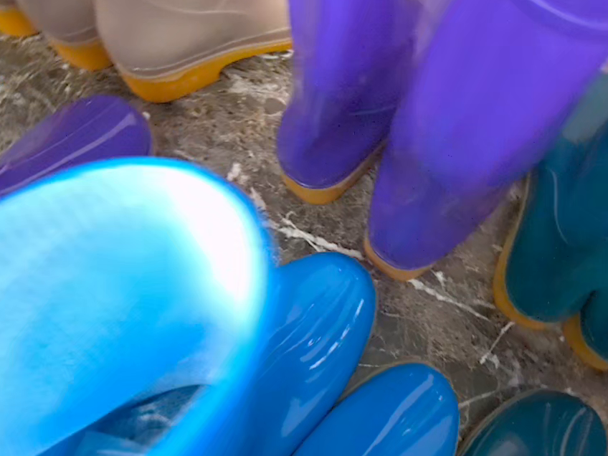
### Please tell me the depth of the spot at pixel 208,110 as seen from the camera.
Approximately 0.416 m.

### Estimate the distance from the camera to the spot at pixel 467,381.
About 0.336 m from the camera.

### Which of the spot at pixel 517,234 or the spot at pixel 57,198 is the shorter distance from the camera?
Should be the spot at pixel 57,198.

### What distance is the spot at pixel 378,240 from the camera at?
It's roughly 0.334 m from the lens.

